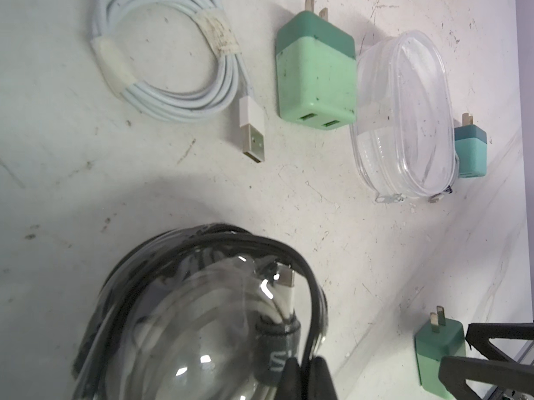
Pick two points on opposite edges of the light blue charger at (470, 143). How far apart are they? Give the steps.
Actual size ≈ 6.8 cm
Edges: (469, 115), (472, 177)
Apparent size = √((472 − 469)² + (177 − 115)²) = 62 px
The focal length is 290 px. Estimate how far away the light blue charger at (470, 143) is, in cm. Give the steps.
Distance = focal length × actual size / apparent size = 290 × 6.8 / 62 = 31.8 cm
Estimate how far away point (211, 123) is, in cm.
13.3
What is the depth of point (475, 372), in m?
0.171
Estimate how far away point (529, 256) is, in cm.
53.1
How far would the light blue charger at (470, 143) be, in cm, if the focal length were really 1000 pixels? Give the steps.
Distance = focal length × actual size / apparent size = 1000 × 6.8 / 62 = 109.7 cm
